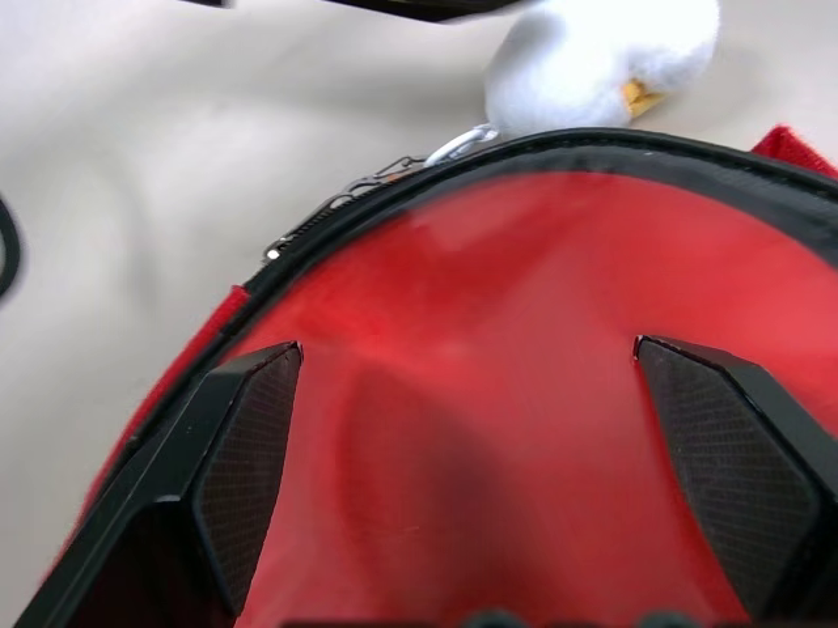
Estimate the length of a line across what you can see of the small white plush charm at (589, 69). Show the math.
Actual size ≈ 6.6 cm
Edge pixels: (489, 69), (705, 69)
Size in pixels = 705 - 489 = 216 px
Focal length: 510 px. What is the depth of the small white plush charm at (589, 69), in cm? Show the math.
Distance = focal length × actual size / size in pixels = 510 × 6.6 / 216 = 15.6 cm
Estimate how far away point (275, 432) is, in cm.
8.5
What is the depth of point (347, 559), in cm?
8.5
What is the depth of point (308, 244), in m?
0.141
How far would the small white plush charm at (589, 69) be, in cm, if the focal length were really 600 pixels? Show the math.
Distance = focal length × actual size / size in pixels = 600 × 6.6 / 216 = 18.3 cm
